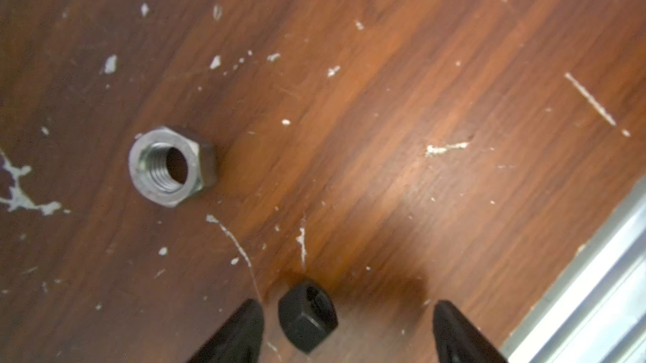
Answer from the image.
A curtain is lowered over the photo from its top edge. Which of the silver nut at (151, 175) or the black nut at (307, 314) gets covered first?
Options: the silver nut | the black nut
=> the silver nut
If the silver nut at (151, 175) had been mistakenly moved to exactly where the black nut at (307, 314) is, which way would it need to go back in the image, left or right?
Options: right | left
=> left
In the camera image, is it false that the silver nut at (151, 175) isn't on the black nut at (307, 314)'s left?
Options: yes | no
=> yes
